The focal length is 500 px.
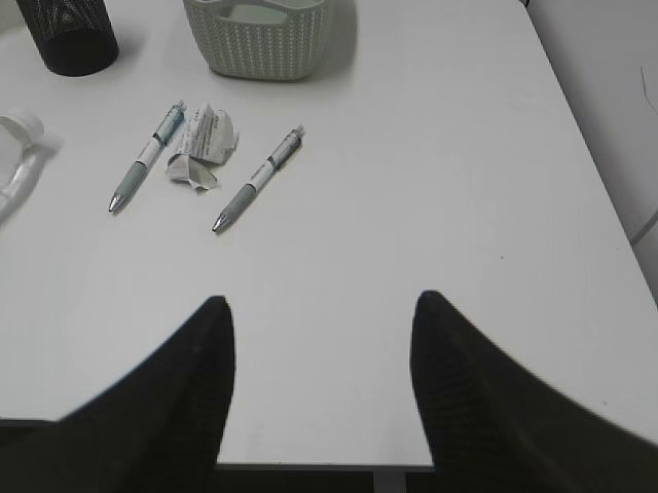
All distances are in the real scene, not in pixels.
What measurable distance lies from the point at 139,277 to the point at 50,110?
9.05 inches

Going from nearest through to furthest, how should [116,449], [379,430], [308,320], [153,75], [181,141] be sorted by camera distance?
[116,449], [379,430], [308,320], [181,141], [153,75]

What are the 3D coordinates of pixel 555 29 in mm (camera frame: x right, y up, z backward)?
(275, 243, -623)

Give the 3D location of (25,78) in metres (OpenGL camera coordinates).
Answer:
(-0.319, 0.156, -0.530)

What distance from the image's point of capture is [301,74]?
53.9 cm

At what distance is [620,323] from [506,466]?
37.7cm

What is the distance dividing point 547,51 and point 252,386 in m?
0.542

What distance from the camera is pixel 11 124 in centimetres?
42.9

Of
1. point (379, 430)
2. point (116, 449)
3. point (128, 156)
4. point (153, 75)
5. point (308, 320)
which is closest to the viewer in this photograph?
point (116, 449)

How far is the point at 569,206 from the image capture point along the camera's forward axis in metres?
0.454

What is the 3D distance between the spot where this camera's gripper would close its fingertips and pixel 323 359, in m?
0.245

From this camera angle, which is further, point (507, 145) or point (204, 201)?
point (507, 145)

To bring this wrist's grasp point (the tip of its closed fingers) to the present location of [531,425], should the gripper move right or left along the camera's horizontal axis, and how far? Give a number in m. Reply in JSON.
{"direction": "right", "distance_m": 0.028}

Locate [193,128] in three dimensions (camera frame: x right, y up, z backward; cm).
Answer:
(-11.8, 8.5, -43.5)

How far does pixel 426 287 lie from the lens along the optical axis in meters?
0.397

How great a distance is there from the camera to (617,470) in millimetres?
57

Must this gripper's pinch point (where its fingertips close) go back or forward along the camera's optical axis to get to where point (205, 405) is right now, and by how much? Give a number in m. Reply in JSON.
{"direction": "back", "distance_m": 0.026}

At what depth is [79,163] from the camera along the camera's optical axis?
0.461 metres

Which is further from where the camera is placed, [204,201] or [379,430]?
[204,201]

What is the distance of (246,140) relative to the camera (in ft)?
1.603

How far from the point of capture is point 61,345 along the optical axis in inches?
14.02

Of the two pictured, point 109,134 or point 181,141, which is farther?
point 109,134

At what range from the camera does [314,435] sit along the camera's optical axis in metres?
0.326

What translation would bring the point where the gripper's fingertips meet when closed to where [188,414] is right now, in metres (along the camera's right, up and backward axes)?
(-0.023, -0.006, 0.036)

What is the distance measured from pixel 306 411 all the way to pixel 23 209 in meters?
0.293

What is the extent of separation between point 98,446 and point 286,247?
0.349m

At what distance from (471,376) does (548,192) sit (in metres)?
0.423
